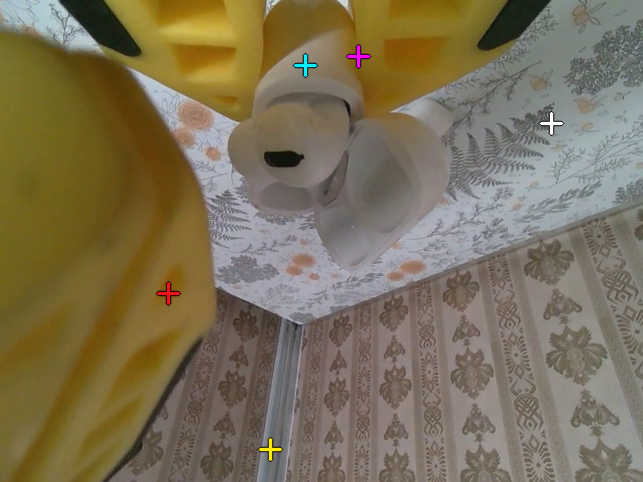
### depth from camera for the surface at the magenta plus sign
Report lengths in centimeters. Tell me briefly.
I'd estimate 7 cm.

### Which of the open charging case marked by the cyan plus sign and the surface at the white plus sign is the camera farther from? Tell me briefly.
Farther: the surface at the white plus sign

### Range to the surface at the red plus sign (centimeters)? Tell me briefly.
4 cm from the camera.

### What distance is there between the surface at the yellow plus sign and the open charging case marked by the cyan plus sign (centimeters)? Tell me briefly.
About 85 cm.

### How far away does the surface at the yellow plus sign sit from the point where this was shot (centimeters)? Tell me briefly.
I'd say 78 cm.

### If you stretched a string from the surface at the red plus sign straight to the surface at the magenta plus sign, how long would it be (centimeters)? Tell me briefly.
About 5 cm.

